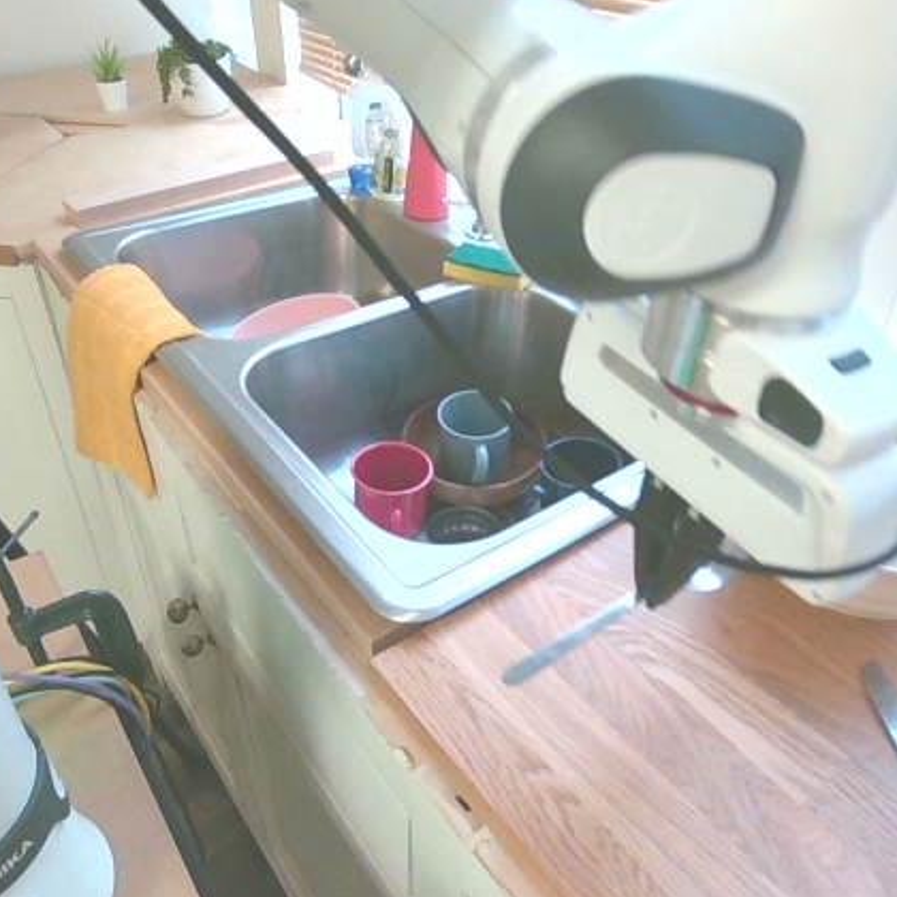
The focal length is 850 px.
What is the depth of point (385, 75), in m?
0.376
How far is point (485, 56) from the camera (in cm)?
33.6
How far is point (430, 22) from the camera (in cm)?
35.9
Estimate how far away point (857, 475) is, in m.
0.346
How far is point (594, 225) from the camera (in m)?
0.291
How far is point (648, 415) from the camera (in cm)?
44.6
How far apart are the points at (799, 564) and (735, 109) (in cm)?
20.6
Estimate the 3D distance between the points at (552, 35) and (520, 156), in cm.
5.9
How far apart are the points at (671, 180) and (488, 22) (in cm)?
12.4
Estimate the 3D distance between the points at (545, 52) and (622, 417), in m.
0.217
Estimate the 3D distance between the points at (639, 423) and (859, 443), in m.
0.134
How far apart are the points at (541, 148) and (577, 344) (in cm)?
21.0
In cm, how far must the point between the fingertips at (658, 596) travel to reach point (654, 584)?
2.2
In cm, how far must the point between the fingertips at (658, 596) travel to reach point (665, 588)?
2.8
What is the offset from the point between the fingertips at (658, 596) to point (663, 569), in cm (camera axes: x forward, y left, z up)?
-2.8, 0.6, 2.2
